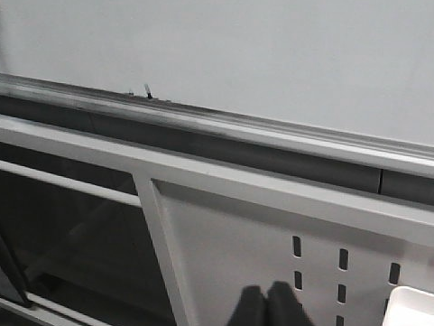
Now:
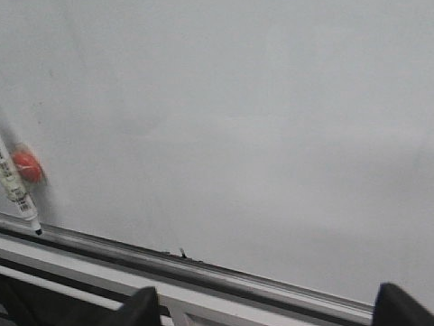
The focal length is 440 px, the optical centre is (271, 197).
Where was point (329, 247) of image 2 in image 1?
[316, 52]
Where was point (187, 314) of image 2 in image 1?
[153, 181]
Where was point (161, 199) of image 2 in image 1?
[123, 8]
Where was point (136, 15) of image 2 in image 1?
out of view
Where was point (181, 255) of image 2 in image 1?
[147, 94]
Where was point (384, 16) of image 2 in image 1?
out of view
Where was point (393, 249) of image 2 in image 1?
[392, 40]
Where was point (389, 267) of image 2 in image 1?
[385, 71]
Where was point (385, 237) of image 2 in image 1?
[384, 21]
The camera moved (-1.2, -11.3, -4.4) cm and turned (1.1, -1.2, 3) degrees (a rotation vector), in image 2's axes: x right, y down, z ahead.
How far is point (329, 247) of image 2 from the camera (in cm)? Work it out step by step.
In image 1: (316, 52)
Lens distortion: small
Without the rotation = (316, 52) rotated by (-1.1, 1.2, -3) degrees = (318, 59)
Parallax in y = 59 - 247 = -188 px
Pixels from centre = 59 - 197 = -138 px
Depth = (focal length * move down - pixels from centre * move ahead) / parallax = (440 * (-11.3) - (-138) * (-4.4)) / (-188) = (-4972 - 607.2) / (-188) = -5579.2 / (-188) = 29.7 cm
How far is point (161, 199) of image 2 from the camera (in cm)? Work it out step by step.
In image 1: (123, 8)
Lens distortion: small
Without the rotation = (123, 8) rotated by (-1.1, 1.2, -3) degrees = (125, 27)
Parallax in y = 27 - 199 = -172 px
Pixels from centre = 27 - 197 = -170 px
Depth = (focal length * move down - pixels from centre * move ahead) / parallax = (440 * (-11.3) - (-170) * (-4.4)) / (-172) = (-4972 - 748) / (-172) = -5720 / (-172) = 33.3 cm
